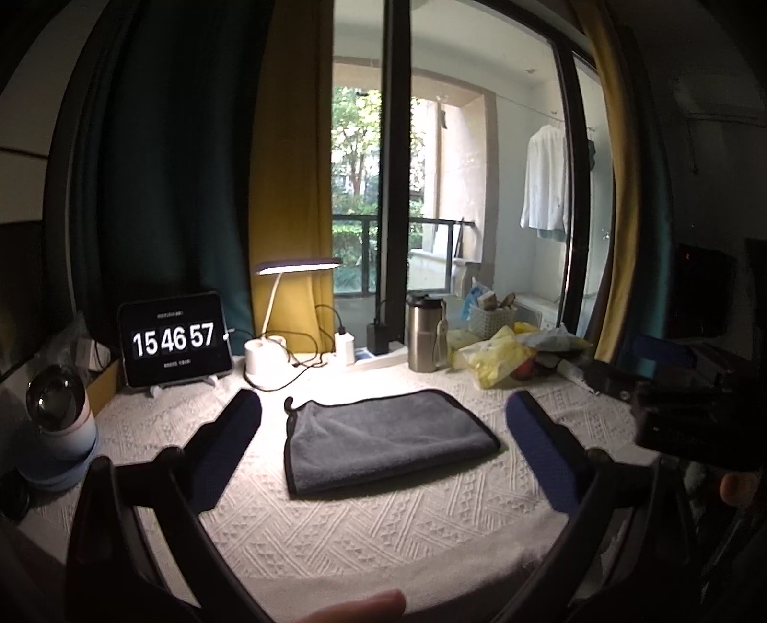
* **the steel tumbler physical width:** 8.2 centimetres
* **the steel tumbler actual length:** 17.3 centimetres
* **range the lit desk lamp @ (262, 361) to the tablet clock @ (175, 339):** 19.9 centimetres
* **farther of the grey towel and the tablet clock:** the tablet clock
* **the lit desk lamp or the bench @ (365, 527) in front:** the bench
